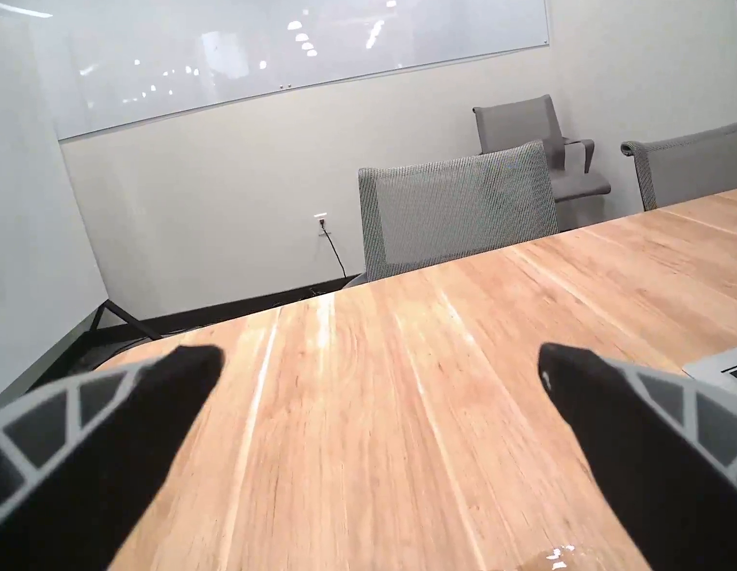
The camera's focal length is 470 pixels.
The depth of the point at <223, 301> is 277 cm.
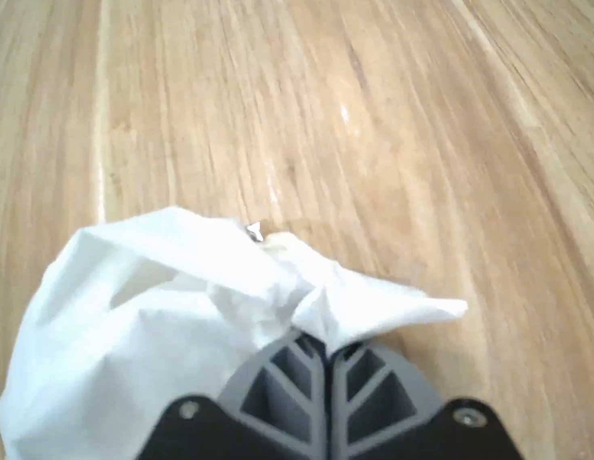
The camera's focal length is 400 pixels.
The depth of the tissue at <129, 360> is 11 cm.
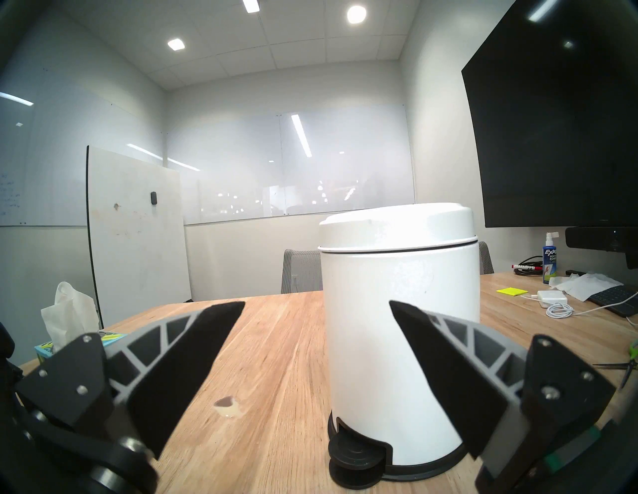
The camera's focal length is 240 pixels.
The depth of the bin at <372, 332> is 20 cm.
